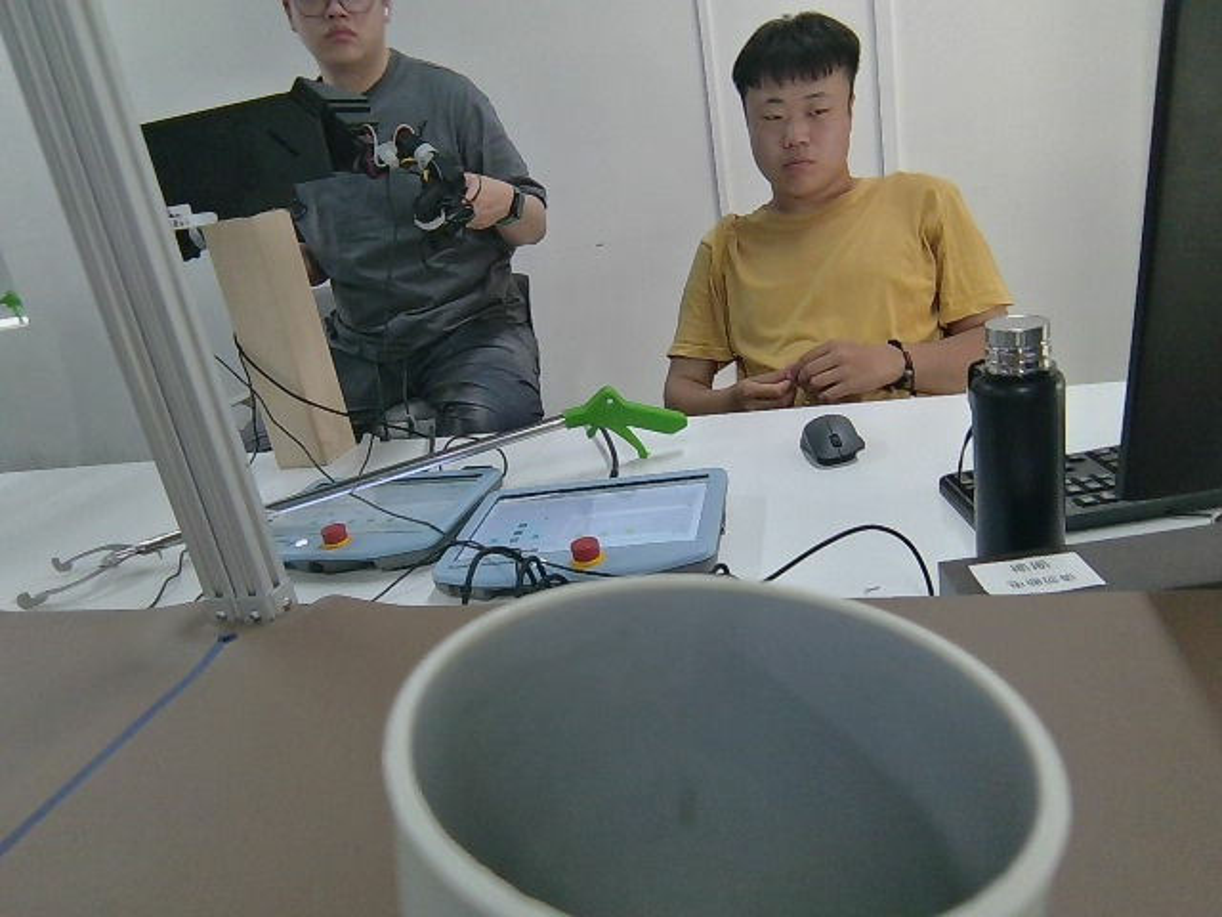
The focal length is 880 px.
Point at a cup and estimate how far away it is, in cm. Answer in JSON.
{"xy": [684, 744], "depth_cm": 15.2}
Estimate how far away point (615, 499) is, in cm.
100.8
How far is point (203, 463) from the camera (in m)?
0.663
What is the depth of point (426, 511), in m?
1.070
